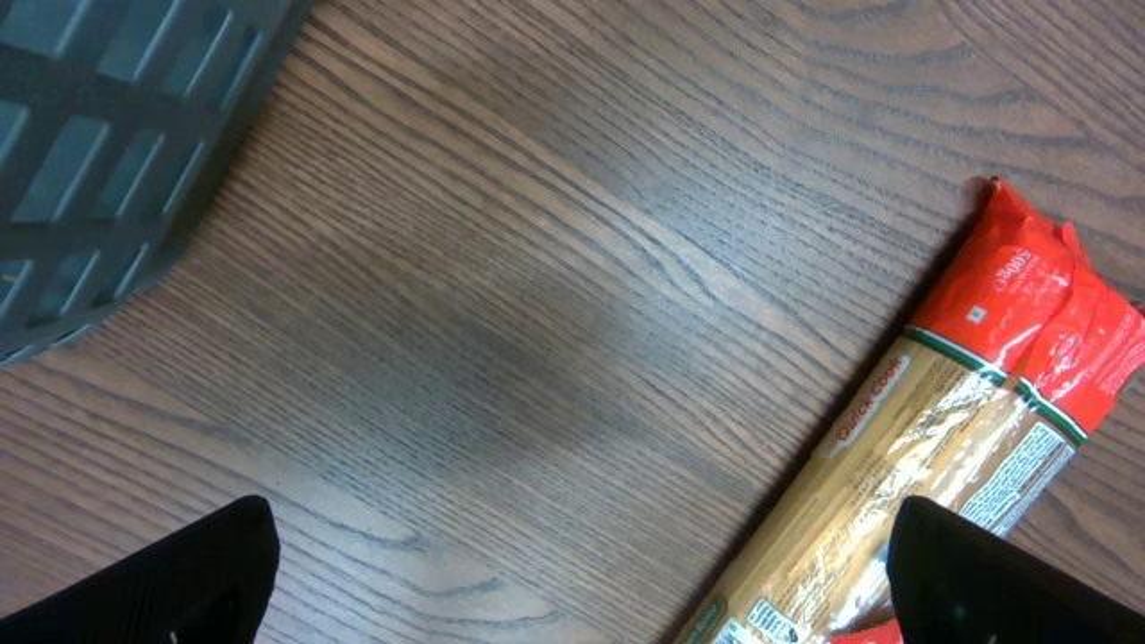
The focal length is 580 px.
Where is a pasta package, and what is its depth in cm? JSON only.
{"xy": [1004, 372], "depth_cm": 21.7}
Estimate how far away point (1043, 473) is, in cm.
22.8
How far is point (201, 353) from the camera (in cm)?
22.7
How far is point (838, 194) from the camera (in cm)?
23.2
